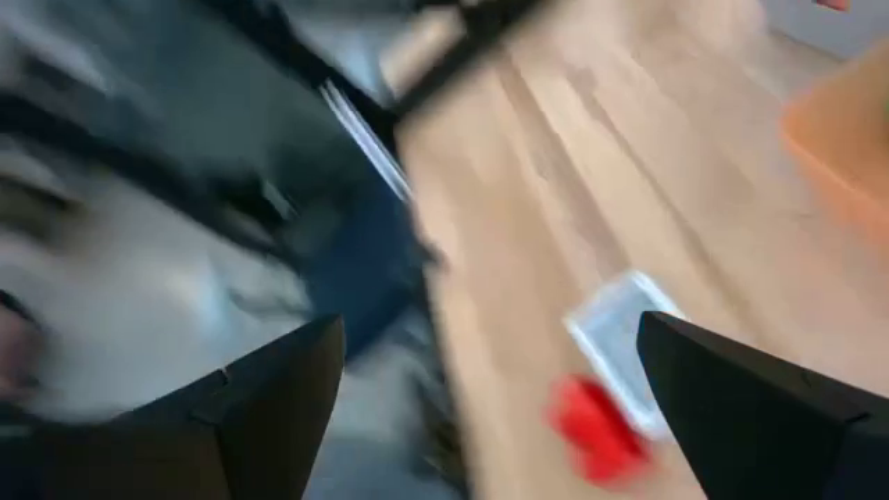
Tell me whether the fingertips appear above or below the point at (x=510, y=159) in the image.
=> Below.
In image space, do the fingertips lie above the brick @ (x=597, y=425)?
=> Yes.
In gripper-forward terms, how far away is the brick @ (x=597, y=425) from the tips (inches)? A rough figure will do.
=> About 5 in.
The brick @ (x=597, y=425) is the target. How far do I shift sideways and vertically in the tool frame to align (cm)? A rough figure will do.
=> Right by 8 cm, down by 14 cm.
